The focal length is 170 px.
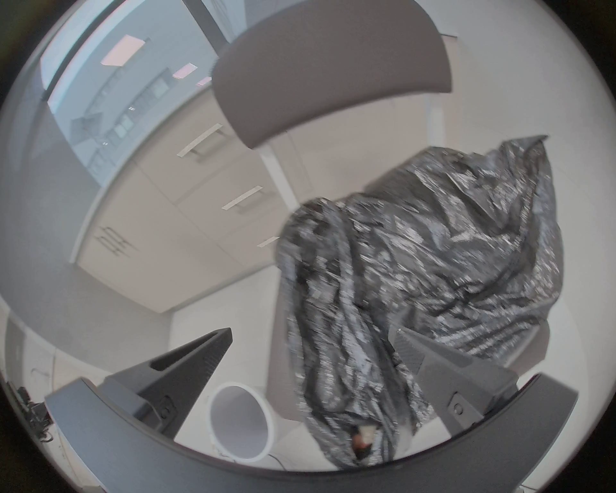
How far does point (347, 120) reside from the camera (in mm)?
442

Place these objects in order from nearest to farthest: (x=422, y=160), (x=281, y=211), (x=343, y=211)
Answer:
(x=422, y=160), (x=343, y=211), (x=281, y=211)

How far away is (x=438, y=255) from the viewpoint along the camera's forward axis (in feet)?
0.507

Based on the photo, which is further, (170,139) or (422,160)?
(170,139)

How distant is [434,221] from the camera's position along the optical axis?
184 millimetres

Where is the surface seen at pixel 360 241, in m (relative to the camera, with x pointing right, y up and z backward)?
(0.072, 0.007, -0.217)

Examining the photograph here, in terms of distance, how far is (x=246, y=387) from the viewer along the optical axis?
34.0 centimetres

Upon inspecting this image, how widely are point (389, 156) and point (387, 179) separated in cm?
47.9

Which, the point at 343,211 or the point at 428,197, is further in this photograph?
the point at 343,211

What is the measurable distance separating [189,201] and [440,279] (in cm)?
66.7

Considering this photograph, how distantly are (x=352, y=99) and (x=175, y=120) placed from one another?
45.8 cm

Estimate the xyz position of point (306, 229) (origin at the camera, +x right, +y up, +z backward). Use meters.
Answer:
(0.000, 0.027, -0.260)

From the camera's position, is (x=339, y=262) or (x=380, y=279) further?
(x=339, y=262)

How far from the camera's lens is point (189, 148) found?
373mm

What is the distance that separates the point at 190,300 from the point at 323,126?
3.949 feet

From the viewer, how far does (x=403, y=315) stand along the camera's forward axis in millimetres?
149

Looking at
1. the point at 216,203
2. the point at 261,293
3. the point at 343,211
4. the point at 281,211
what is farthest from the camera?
the point at 261,293

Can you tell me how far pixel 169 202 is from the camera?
0.459 m

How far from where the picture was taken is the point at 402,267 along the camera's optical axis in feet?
0.546

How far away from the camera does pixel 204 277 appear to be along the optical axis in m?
0.754

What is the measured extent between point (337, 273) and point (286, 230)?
0.365ft

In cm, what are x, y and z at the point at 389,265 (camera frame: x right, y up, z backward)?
(9.4, -2.2, -17.6)

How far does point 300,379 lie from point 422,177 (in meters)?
0.266
